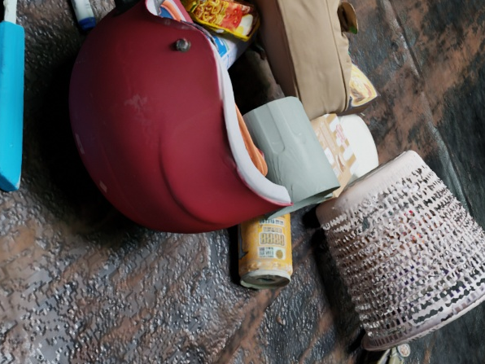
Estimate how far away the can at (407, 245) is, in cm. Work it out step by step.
Opposite edges: (404, 206), (404, 284)
Physical span ≈ 11.6 cm
Span in the image = 284 - 206 = 78 px
Focal length ≈ 750 px
Distance from the camera = focal length · physical span / span in the image = 750 · 11.6 / 78 = 111.5 cm
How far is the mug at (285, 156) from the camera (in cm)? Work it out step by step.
Opposite edges: (274, 99), (308, 205)
Physical span ≈ 11.7 cm
Span in the image = √((308 - 274)² + (205 - 99)²) = 111 px
Distance from the camera = focal length · physical span / span in the image = 750 · 11.7 / 111 = 79.1 cm
